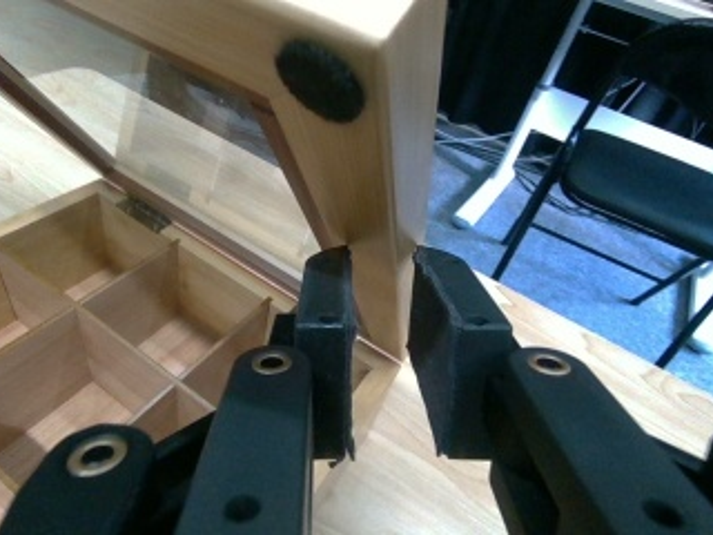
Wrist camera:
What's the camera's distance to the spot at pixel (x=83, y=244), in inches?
Roughly 12.1 inches
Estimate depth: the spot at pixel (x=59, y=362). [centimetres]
Roughly 24.3 centimetres
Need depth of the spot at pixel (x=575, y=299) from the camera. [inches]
Roughly 56.6 inches
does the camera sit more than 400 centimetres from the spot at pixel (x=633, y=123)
Nope
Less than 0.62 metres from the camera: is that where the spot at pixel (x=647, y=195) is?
Nope
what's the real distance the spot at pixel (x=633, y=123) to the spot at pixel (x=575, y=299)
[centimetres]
Roughly 56.0 centimetres
